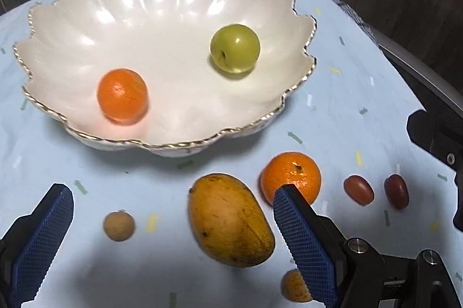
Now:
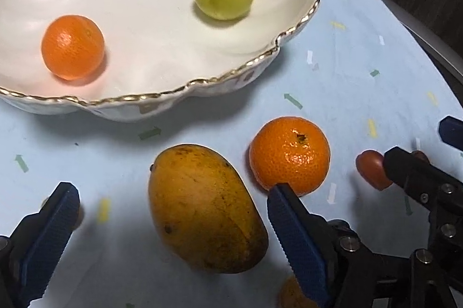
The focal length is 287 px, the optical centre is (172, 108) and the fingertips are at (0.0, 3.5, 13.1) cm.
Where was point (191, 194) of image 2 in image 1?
[221, 208]
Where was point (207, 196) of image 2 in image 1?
[232, 210]
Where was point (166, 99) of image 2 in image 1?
[206, 144]
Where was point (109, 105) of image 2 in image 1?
[167, 149]
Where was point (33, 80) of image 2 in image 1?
[91, 120]
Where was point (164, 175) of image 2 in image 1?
[201, 195]
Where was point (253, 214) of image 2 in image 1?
[264, 223]
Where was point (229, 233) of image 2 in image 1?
[248, 236]
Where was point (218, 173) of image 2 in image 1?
[240, 194]
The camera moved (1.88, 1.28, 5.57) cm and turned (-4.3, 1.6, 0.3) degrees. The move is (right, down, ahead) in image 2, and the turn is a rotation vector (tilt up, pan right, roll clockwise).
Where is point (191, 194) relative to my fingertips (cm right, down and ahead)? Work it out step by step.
In image 1: (221, 208)
Lens distortion: too large to triangulate
Estimated depth ≈ 12.7 cm
Right of the camera = (x - centre x) × depth / focal length = (191 - 172) × 12.7 / 287 = 0.8 cm
Down from the camera = (y - centre y) × depth / focal length = (194 - 108) × 12.7 / 287 = 3.8 cm
Offset = (right, down, depth) - fingertips = (0.8, 3.8, 12.7) - (0.0, 3.5, 13.1) = (0.8, 0.3, -0.4) cm
Would closing now pinch that exact spot? yes
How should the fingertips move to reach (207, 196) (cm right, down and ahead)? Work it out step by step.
In image 1: (232, 210)
Lens distortion: too large to triangulate
Estimated depth ≈ 12.6 cm
Right of the camera ≈ 1.6 cm
Down from the camera ≈ 4.0 cm
Offset = (right, down, depth) - fingertips = (1.6, 4.0, 12.6) - (0.0, 3.5, 13.1) = (1.6, 0.5, -0.5) cm
Would closing now pinch that exact spot? yes
